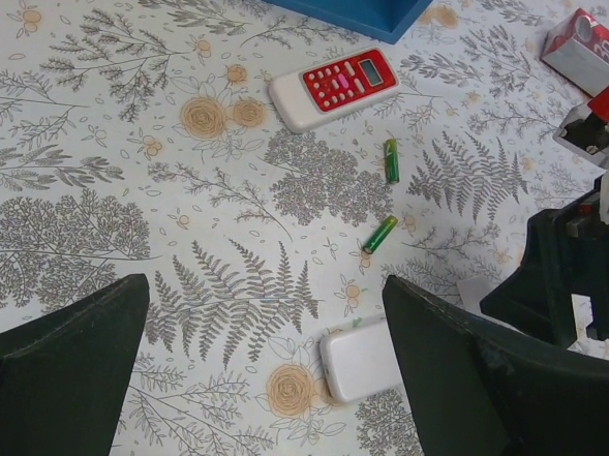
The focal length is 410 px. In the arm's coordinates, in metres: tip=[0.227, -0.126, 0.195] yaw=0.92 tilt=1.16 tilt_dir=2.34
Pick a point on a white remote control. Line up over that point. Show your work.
White remote control: pixel (313, 96)
Going straight down, the gripper lands at: (193, 317)
Gap right in the picture ≈ 0.092 m
Gap up in the picture ≈ 0.196 m
Picture right, in the arm's axes = (cos(yaw), sin(yaw)) = (cos(0.92), sin(0.92)) = (0.606, 0.796)
Picture up, in the arm's axes = (-sin(yaw), cos(yaw)) = (-0.796, 0.606)
Move = gap right × picture right + gap up × picture up = 0.092 × (0.606, 0.796) + 0.196 × (-0.796, 0.606) = (-0.100, 0.192) m
New position = tip + move = (0.227, -0.126) + (-0.100, 0.192) = (0.127, 0.066) m
Distance to move = √((-0.100)² + 0.192²) = 0.216 m
Lined up before moving (within 0.02 m)? 0.216 ≥ 0.02, so no
